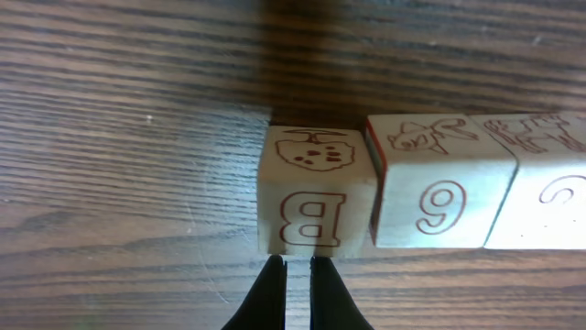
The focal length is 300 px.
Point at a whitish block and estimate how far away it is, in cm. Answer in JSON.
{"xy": [446, 168], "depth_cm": 7.0}
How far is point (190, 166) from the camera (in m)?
0.107
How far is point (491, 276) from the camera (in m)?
0.133
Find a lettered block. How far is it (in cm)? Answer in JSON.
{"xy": [316, 187], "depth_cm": 7.1}
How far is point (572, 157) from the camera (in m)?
0.069
